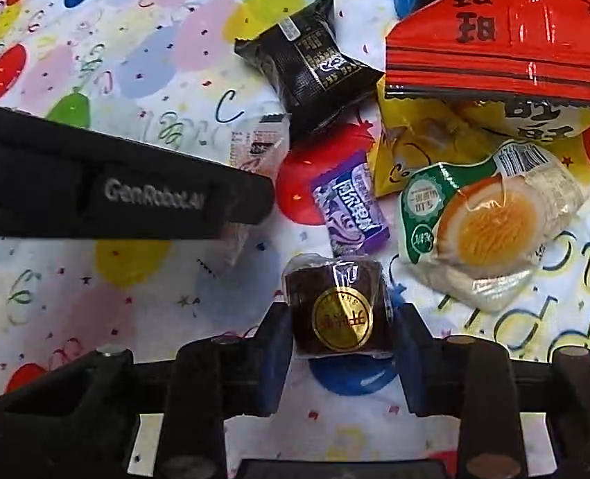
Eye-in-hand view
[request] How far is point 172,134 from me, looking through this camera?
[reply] 25.3 cm.
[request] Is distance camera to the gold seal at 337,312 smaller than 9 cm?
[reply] No.
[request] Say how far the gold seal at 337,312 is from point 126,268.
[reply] 12.9 cm.
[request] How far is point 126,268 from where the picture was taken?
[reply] 23.3 cm.
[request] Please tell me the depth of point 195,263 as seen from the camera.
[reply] 22.4 cm.
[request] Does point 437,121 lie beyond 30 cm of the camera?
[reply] No.
